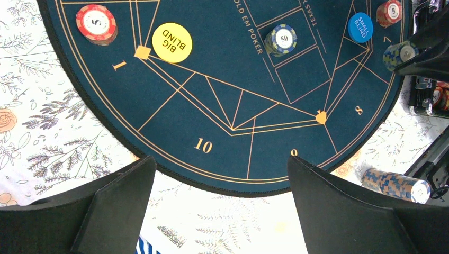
remaining TCP advance to the red-and-white chip at (96, 19) (centimetres) = 17.9
range to the blue disc at (360, 26) from gripper tips (centimetres) = 38.3
the yellow disc at (172, 38) distance (gripper tips) (centimetres) = 20.9
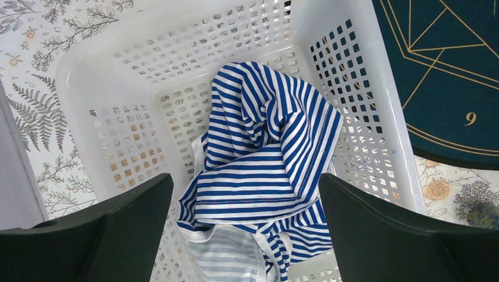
remaining TCP advance to the white basket at (136, 74) (centimetres) = 14.5
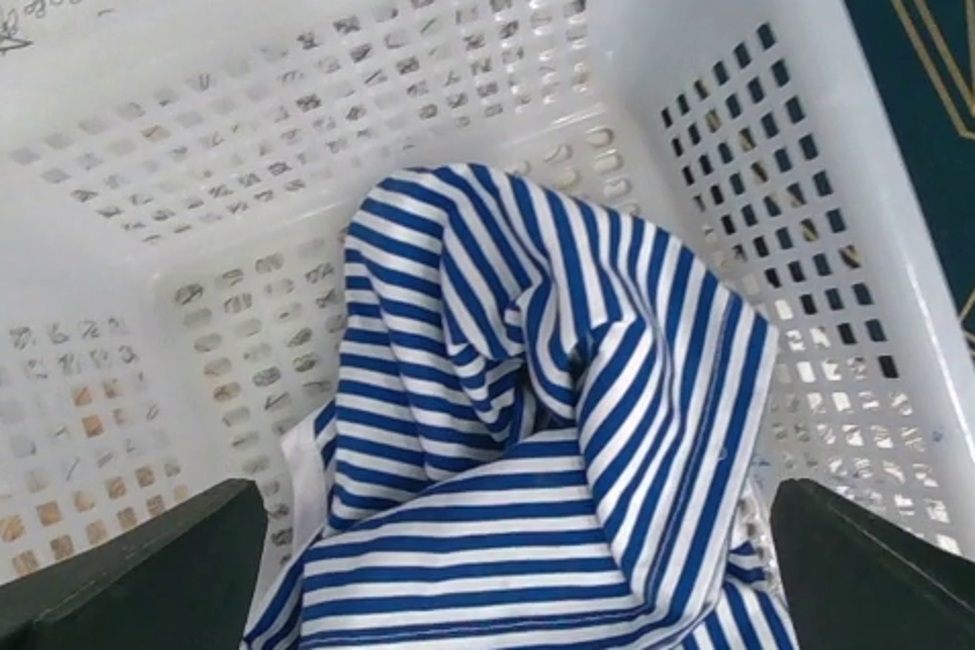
remaining TCP advance to the white basket at (577, 29) (centimetres) = 17.2
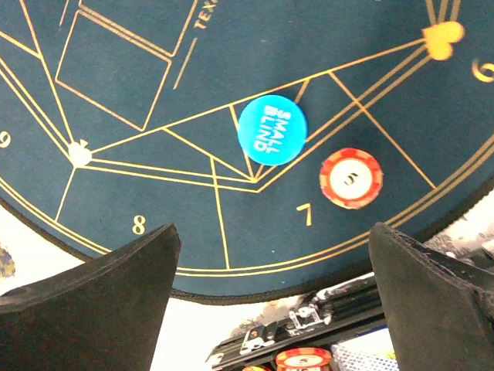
remaining TCP advance to the red-and-white chip at (350, 173) (centimetres) = 7.0
